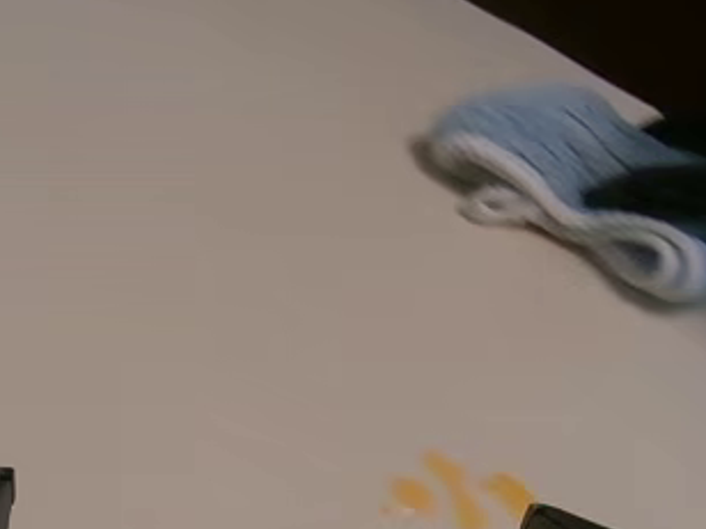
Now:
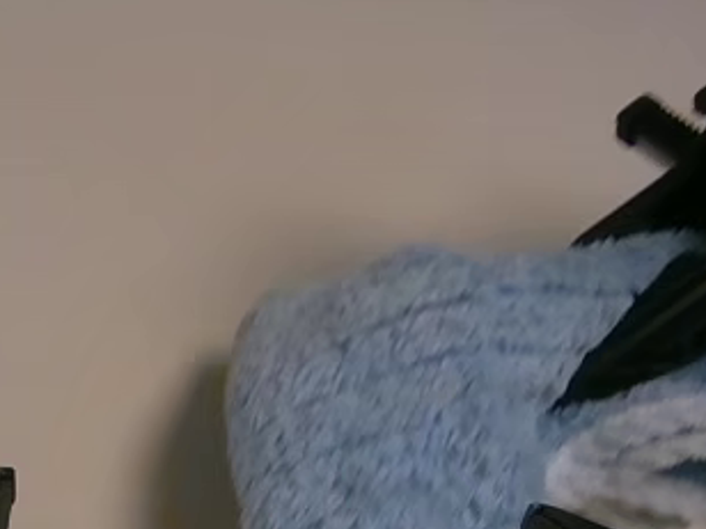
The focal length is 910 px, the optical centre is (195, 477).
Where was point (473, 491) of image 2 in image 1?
out of view
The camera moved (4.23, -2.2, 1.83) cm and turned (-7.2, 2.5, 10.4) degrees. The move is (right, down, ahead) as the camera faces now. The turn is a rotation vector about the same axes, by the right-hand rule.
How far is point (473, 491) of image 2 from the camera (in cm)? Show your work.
In image 1: out of view, so can't triangulate
Depth ≈ 19.3 cm
